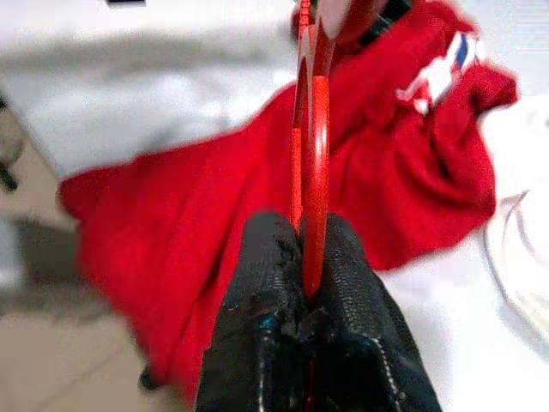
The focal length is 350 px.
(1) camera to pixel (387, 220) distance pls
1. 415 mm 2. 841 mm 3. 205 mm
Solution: 3
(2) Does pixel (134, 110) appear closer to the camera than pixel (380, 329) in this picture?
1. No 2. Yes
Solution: 1
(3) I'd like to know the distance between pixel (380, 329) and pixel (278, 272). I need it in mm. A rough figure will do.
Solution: 20 mm
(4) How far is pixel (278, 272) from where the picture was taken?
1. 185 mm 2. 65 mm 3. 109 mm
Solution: 2
